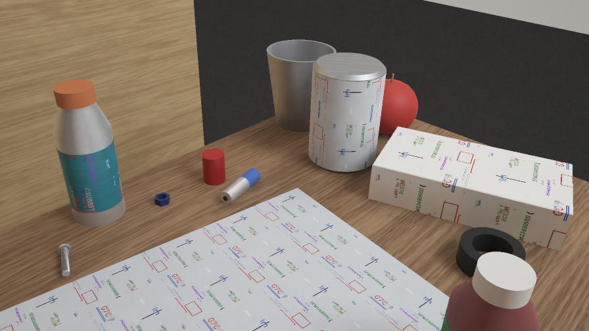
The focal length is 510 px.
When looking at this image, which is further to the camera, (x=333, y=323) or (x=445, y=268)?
(x=445, y=268)

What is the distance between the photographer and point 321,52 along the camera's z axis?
619 millimetres

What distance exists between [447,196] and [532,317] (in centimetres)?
19.4

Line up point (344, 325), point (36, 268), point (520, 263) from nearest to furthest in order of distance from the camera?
point (520, 263) → point (344, 325) → point (36, 268)

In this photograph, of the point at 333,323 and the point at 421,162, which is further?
the point at 421,162

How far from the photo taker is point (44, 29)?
0.73 m

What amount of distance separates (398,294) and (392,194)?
119 mm

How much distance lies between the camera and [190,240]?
0.44m

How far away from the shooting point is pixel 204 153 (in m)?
0.50

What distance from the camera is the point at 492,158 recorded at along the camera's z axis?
1.611ft

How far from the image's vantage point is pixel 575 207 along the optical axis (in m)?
0.49

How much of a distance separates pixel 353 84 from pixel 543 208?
0.20m

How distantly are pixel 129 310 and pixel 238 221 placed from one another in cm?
12.8

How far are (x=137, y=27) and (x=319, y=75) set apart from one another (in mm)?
472

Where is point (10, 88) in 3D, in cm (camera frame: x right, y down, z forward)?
(-40.8, -11.1, 72.7)

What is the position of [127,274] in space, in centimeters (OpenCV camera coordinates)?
(-13.1, 8.6, 39.7)

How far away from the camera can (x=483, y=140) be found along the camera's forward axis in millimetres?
2570

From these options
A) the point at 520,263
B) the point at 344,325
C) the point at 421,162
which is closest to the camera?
the point at 520,263

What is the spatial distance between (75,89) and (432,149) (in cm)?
33.0

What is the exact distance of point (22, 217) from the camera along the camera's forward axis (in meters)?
0.81

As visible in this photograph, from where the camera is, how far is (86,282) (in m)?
0.39

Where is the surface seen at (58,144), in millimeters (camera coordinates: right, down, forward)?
(-192, -17, 411)
